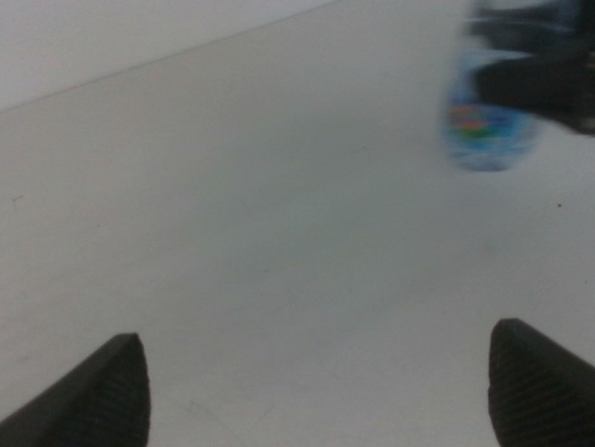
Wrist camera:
how far away is the spot at column 202, row 195 from the camera in this shot
Give it in millimetres. Number only.
459
Compared to the spot at column 223, row 384, how much farther from the lens is the spot at column 120, row 70? Give it in millimetres. Number only.
220
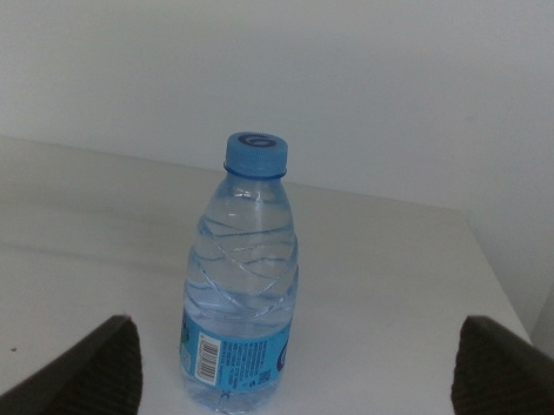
how far away is the spot at column 139, row 164 from the camera in this shot
Give it in millimetres. Number only.
641
Compared to the spot at column 458, row 393, how much farther from the lens is the spot at column 257, row 226? Give it in millimetres. Number only.
154
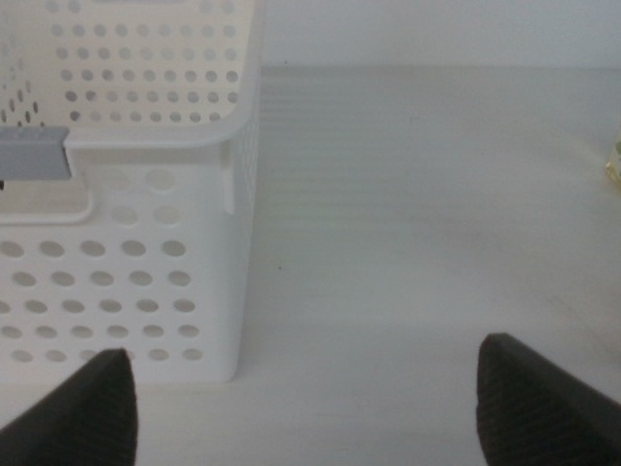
how far away is the spot at column 18, row 247 from the camera in this shot
Give it in millimetres. Number only.
224
Compared to the spot at column 333, row 311, how much farther from the lens is the spot at column 415, row 210? Give it in millimetres. Number only.
83
